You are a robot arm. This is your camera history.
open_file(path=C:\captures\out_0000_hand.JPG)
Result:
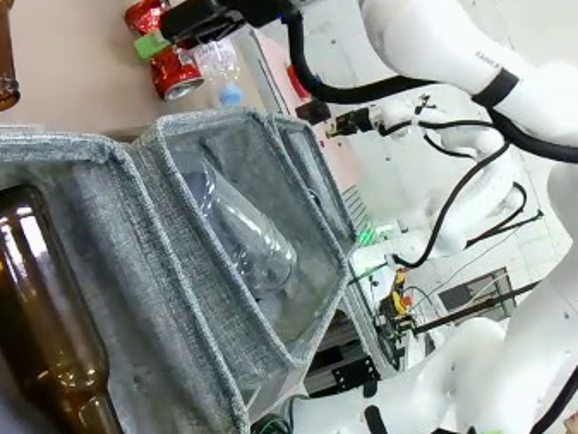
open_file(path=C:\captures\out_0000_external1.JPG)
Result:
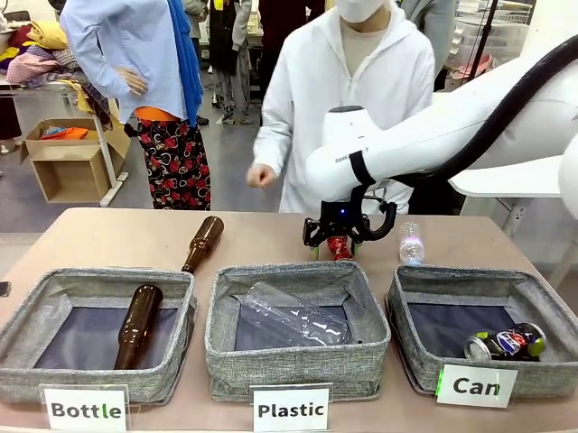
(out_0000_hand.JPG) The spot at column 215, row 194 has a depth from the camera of 69 cm.
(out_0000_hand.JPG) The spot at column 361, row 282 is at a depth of 195 cm.
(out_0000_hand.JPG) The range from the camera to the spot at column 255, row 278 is 69 cm.
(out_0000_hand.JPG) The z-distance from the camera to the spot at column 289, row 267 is 71 cm.
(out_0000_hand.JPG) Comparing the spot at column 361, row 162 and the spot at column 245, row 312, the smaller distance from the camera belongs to the spot at column 245, row 312.
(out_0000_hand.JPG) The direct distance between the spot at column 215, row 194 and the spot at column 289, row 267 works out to 12 cm.
